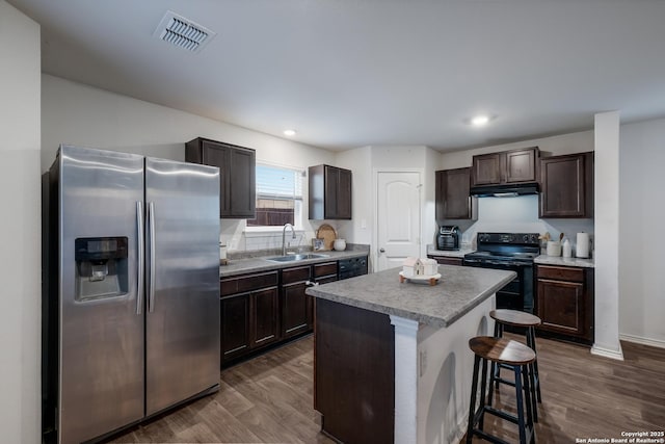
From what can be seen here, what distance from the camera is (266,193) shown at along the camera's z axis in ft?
12.8

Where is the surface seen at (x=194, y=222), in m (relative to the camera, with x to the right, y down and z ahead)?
(-1.05, 0.00, 2.24)

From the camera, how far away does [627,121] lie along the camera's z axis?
3396 mm

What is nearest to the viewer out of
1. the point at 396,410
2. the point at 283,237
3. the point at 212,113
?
the point at 396,410

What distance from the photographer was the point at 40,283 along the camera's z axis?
172 cm

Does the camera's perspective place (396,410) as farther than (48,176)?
No

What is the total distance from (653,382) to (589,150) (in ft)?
8.69

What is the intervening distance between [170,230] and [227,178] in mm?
1100

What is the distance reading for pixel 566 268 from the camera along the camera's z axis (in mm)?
3332

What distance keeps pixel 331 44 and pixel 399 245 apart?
319 cm

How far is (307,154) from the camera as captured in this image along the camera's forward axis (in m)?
4.44

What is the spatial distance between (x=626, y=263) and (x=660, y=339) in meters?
0.87

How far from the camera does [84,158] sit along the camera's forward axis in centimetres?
176

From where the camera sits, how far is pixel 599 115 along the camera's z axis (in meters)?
3.14

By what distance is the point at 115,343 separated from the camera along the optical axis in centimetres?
188

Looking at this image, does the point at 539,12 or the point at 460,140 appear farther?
the point at 460,140

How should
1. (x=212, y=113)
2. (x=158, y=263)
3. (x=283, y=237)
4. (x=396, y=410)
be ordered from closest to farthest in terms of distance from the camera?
1. (x=396, y=410)
2. (x=158, y=263)
3. (x=212, y=113)
4. (x=283, y=237)

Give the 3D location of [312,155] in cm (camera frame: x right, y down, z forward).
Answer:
(-31, -102, 453)

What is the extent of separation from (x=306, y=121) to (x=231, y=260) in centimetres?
182

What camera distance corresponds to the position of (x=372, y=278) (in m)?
2.24

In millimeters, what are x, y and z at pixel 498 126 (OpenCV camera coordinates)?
(2026, -1169, 3598)

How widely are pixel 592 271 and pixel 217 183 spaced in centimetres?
396

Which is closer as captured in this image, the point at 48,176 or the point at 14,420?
the point at 14,420
